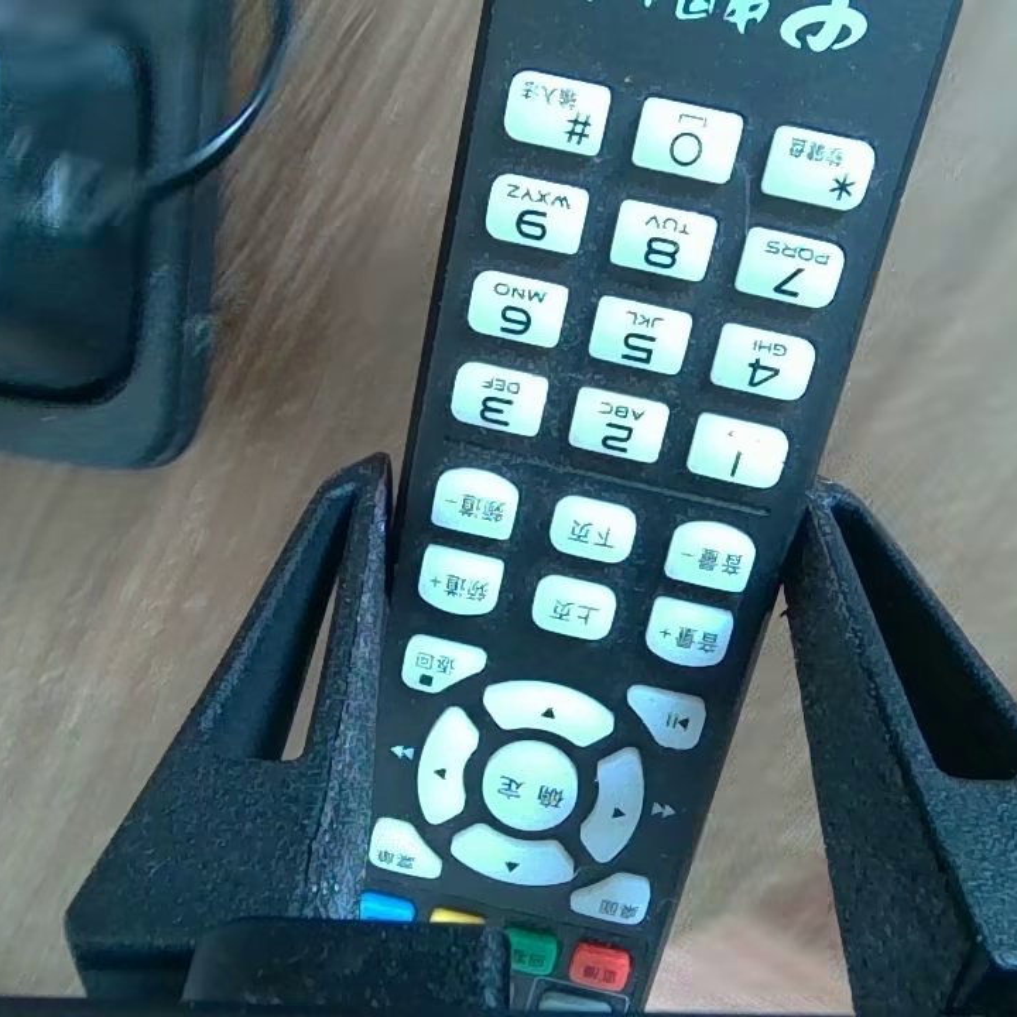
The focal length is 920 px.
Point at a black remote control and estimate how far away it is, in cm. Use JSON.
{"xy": [690, 136], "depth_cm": 10.1}
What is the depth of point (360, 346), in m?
0.17
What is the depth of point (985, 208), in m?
0.15
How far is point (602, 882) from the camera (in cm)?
12.4
